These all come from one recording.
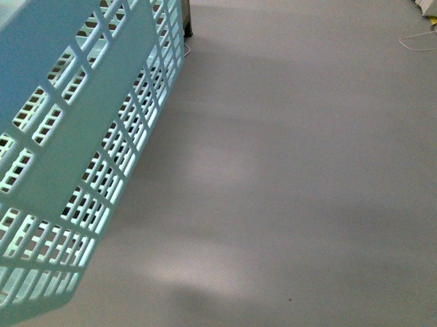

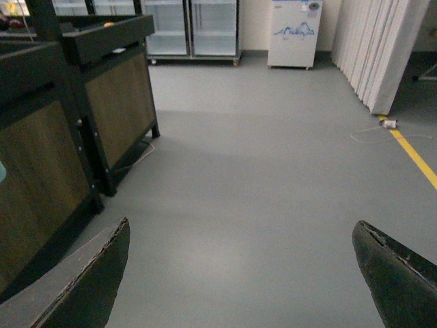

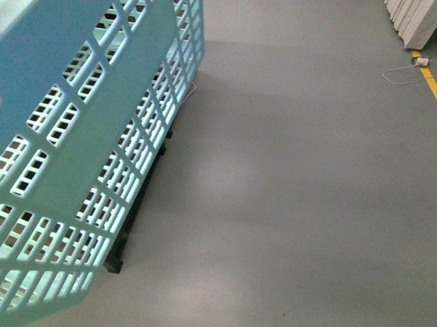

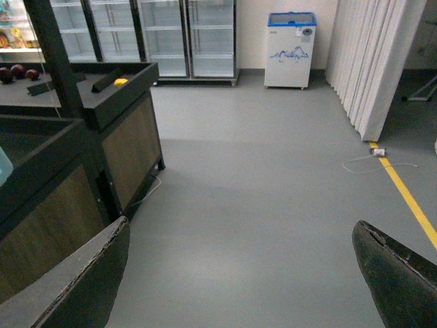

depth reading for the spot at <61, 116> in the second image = 39 in
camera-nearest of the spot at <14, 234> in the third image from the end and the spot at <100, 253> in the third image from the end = the spot at <100, 253> in the third image from the end
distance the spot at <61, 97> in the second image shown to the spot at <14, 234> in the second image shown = 19 in
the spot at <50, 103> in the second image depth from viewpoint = 37 in
